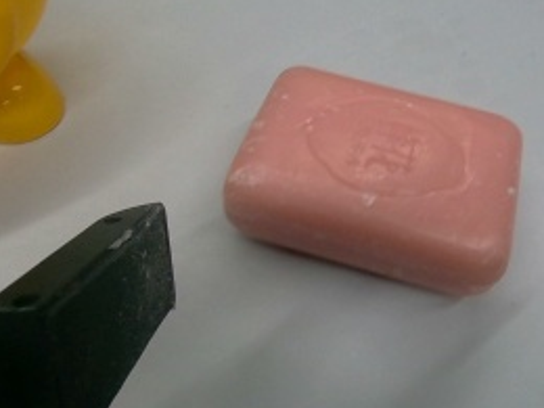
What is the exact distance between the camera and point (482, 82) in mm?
169

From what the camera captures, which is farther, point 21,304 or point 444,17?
point 444,17

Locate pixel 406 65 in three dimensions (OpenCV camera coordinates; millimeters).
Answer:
(54, -55, 175)

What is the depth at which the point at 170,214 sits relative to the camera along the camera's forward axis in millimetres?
146

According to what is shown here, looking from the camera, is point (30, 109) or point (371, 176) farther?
point (30, 109)

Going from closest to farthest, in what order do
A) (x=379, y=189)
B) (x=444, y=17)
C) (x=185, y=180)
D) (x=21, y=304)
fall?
(x=21, y=304), (x=379, y=189), (x=185, y=180), (x=444, y=17)

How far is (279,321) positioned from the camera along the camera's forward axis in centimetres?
12.6

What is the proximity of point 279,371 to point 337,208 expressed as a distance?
45mm

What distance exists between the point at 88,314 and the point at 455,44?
17.3cm

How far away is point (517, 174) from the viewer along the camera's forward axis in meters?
0.12

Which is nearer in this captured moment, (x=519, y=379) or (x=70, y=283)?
(x=70, y=283)

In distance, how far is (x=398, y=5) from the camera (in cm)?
19.5

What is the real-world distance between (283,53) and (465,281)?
117 millimetres

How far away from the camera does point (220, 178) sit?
15.2 cm

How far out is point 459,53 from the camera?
17.8 cm

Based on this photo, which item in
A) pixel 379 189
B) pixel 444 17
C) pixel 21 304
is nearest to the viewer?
pixel 21 304

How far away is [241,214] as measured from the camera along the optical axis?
12.2cm

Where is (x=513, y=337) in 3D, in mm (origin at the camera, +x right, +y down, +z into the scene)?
(67, 37, 119)

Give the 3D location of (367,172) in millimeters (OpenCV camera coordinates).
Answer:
(25, -8, 116)

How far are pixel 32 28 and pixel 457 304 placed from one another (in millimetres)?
148

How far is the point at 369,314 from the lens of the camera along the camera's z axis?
0.411 ft

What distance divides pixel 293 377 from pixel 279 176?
52 millimetres

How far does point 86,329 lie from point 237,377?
6.0 cm
